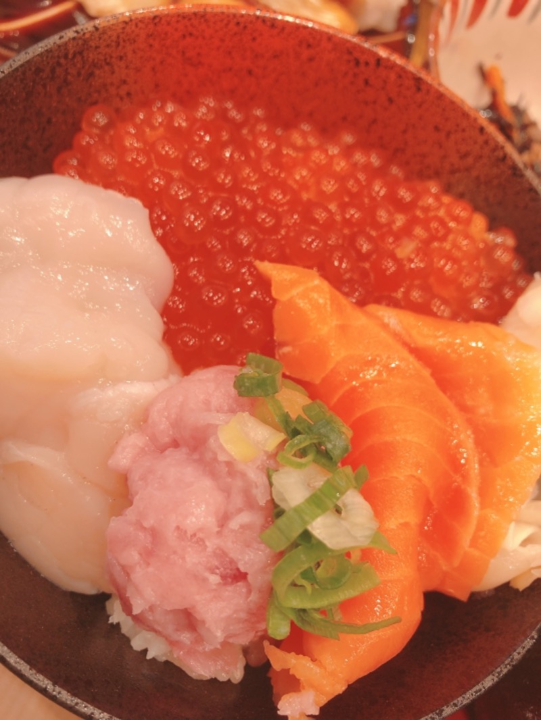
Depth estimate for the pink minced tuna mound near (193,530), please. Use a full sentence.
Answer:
The range from the camera to the pink minced tuna mound near (193,530) is 16.8 centimetres.
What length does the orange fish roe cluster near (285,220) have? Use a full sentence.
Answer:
Tip to tip, the orange fish roe cluster near (285,220) measures about 10.8 centimetres.
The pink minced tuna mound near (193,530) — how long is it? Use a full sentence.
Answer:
The actual length of the pink minced tuna mound near (193,530) is close to 5.4 centimetres.
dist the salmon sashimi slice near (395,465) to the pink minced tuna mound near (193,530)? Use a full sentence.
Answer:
The real-world distance between the salmon sashimi slice near (395,465) and the pink minced tuna mound near (193,530) is approximately 4.2 centimetres.
